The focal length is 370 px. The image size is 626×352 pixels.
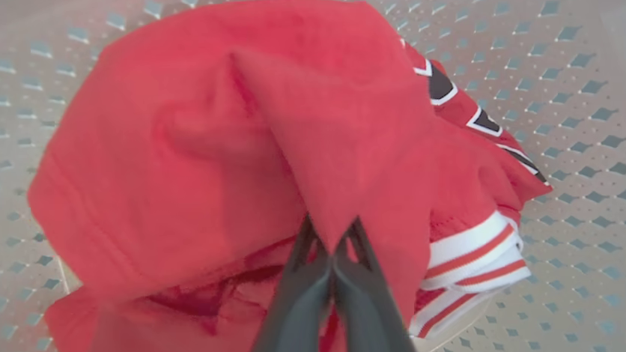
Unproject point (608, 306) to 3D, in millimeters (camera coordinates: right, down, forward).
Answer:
(139, 62, 157)

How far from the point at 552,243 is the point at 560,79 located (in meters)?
0.089

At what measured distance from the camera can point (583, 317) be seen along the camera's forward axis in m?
0.166

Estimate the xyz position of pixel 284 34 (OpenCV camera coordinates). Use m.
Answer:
(-0.009, -0.047, 0.124)

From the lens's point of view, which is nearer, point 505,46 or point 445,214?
point 445,214

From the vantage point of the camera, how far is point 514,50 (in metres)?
0.168

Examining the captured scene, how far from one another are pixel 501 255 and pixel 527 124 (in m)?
0.087

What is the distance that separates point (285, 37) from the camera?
12.3 cm

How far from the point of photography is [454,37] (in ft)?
0.594

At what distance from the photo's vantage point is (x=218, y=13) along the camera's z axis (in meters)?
0.127

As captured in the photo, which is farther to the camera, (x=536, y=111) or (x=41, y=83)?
(x=536, y=111)

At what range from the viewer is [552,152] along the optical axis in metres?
0.177

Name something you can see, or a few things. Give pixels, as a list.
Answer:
- clothing (201, 142)

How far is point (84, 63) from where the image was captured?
14.1 cm

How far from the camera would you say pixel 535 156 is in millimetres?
188

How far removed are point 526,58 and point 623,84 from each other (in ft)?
0.139

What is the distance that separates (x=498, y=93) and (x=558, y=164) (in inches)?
1.88

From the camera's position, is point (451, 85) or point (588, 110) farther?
point (451, 85)
